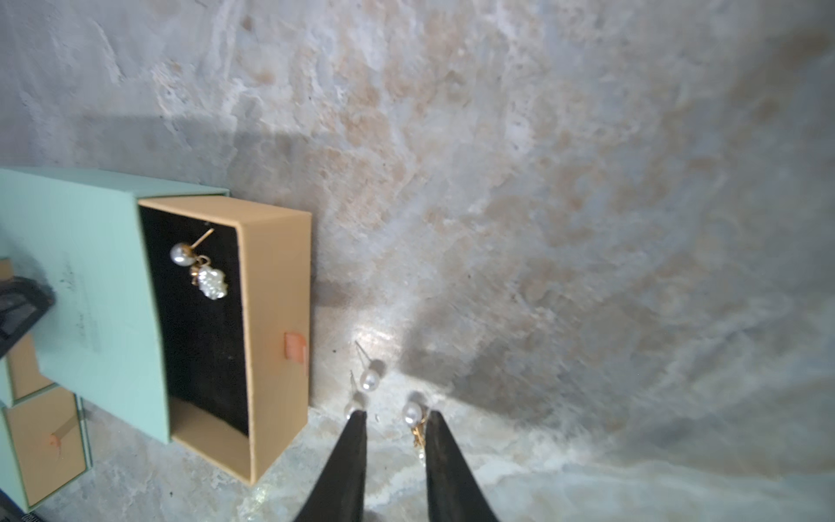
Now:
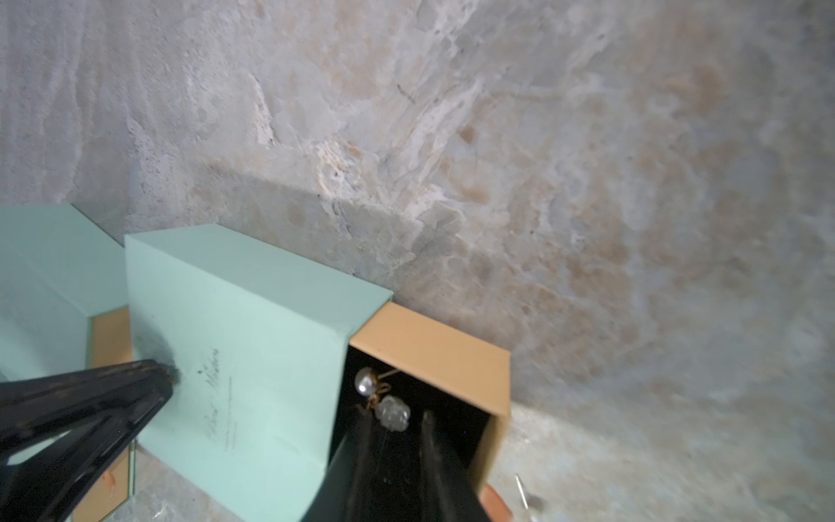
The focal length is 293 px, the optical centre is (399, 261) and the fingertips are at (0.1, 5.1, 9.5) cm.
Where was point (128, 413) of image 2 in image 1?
[1, 322]
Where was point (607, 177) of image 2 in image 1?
[347, 28]
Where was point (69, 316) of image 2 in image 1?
out of view
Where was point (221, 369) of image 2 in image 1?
[74, 271]
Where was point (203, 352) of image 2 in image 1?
[59, 259]
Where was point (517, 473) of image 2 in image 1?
[356, 341]
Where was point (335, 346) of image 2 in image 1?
[126, 204]
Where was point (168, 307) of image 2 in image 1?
[28, 225]
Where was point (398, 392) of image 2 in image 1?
[217, 263]
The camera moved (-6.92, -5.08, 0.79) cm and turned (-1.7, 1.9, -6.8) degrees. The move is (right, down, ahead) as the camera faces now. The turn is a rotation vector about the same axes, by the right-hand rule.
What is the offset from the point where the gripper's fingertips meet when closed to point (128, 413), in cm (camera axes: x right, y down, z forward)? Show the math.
Same point in image 1: (1, 322)
Lens distortion: small
With the camera's turn undone = (1, 322) rotated by (1.7, -1.9, 6.8) degrees = (-31, 266)
Parallax in x = -31 - 128 = -159 px
Pixels from centre = -31 - 399 = -430 px
Depth = (focal length * move right - pixels from centre * move ahead) / parallax = (293 * (-6.92) - (-430) * 0.79) / (-159) = (-2027.56 - (-339.7)) / (-159) = -1687.86 / (-159) = 10.6 cm
Right of the camera: about -9.8 cm
Down from the camera: about 5.2 cm
From the fingertips = (right, down, depth) - fingertips = (-9.8, 5.2, 10.6) - (0.1, 5.1, 9.5) = (-9.9, 0.1, 1.1) cm
Between the fingers? no
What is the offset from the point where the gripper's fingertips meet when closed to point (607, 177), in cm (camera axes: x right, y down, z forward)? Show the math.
Same point in image 1: (347, 28)
Lens distortion: small
With the camera's turn undone = (347, 28) rotated by (1.7, -1.9, 6.8) degrees = (365, 7)
Parallax in x = 365 - 607 = -242 px
Pixels from centre = 365 - 399 = -34 px
Depth = (focal length * move right - pixels from centre * move ahead) / parallax = (293 * (-6.92) - (-34) * 0.79) / (-242) = (-2027.56 - (-26.86)) / (-242) = -2000.7 / (-242) = 8.3 cm
Right of the camera: about 5.9 cm
Down from the camera: about -2.2 cm
From the fingertips = (right, down, depth) - fingertips = (5.9, -2.2, 8.3) - (0.1, 5.1, 9.5) = (5.8, -7.3, -1.2) cm
Between the fingers? no
